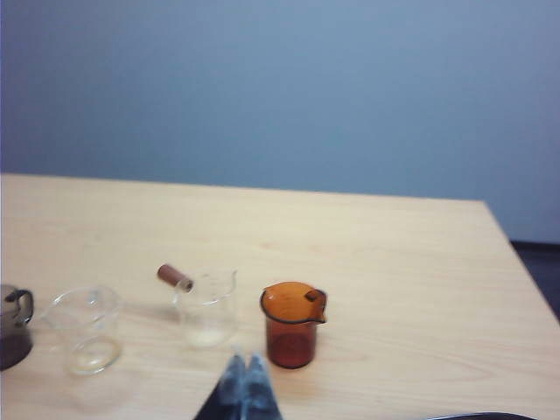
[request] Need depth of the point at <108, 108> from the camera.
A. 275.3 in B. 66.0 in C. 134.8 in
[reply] B
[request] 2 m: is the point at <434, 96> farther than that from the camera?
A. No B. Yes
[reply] A
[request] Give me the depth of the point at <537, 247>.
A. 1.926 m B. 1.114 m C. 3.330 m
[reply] A
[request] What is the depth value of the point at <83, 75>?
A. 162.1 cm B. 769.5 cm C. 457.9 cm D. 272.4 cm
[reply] A
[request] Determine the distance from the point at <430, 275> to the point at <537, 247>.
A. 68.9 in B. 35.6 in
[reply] A
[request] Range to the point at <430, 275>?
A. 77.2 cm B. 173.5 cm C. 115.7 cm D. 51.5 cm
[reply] D
